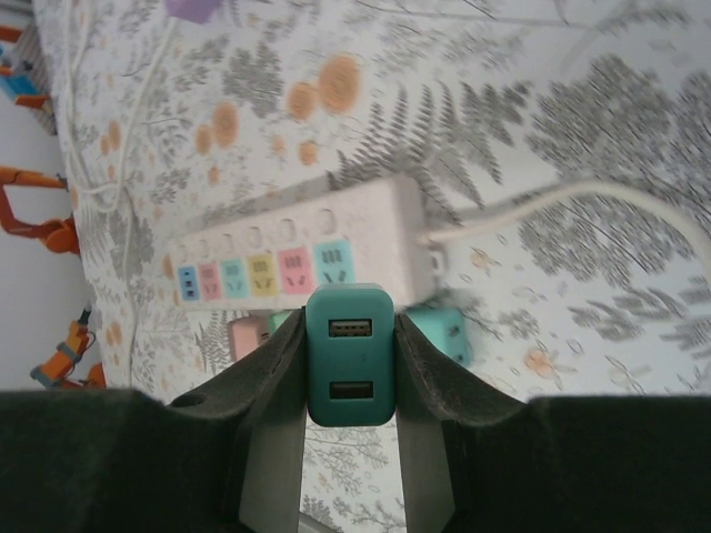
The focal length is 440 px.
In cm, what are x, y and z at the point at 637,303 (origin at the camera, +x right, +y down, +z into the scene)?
(13.5, 1.9, 20.9)

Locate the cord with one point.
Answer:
(558,191)

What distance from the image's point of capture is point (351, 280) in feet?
0.947

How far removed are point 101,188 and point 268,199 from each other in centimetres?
36.9

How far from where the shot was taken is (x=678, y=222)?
0.633 feet

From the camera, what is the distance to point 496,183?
0.246 metres

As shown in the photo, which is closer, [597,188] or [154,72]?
[597,188]

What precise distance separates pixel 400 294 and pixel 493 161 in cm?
9.3

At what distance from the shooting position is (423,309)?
27.9 cm

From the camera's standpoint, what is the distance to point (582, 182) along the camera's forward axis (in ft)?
0.709

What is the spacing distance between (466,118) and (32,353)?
0.832 metres

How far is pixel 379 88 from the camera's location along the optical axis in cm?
28.8

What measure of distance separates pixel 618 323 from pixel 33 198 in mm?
894

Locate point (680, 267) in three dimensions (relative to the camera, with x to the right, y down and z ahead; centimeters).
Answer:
(14.6, 0.1, 19.5)

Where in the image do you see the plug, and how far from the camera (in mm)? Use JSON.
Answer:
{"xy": [351, 354], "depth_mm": 125}

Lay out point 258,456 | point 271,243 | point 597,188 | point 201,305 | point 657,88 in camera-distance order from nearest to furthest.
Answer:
1. point 258,456
2. point 657,88
3. point 597,188
4. point 271,243
5. point 201,305

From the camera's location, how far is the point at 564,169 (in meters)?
0.221

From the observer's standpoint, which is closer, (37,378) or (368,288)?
(368,288)

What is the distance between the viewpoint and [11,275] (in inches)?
28.68
